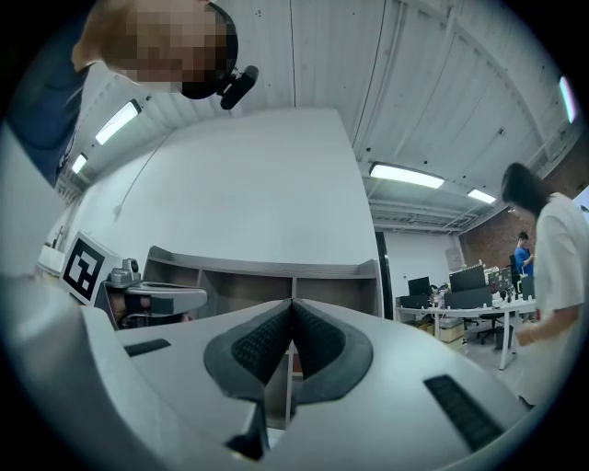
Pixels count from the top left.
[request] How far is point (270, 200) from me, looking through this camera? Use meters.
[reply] Around 0.659 m.
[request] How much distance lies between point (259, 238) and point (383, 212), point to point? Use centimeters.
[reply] About 318.3 cm, straight-line.
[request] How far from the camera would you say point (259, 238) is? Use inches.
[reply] 22.8 in.
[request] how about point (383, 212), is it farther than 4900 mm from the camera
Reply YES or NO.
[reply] NO
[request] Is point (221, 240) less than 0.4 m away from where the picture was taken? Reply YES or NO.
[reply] NO
